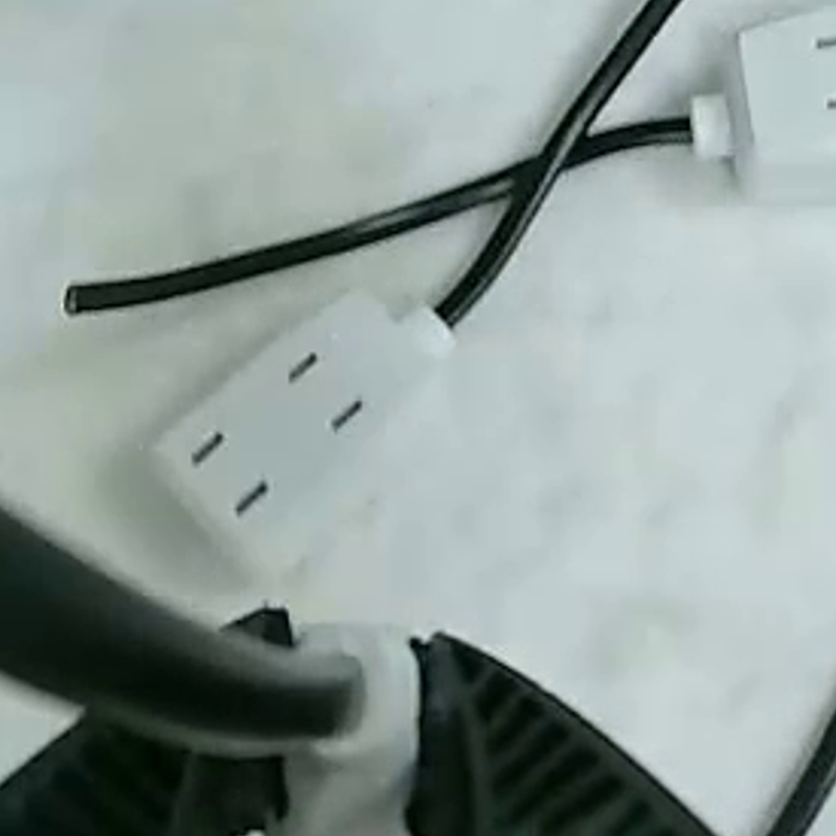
I'd like to know the width of the plug at (287, 445). Answer in inches. Just the number. 1.3
Estimate depth: the plug at (287, 445). Answer in inches. Just the number. 10.0
Determine the length of the plug at (287, 445). Answer in inches. Just the number. 2.3
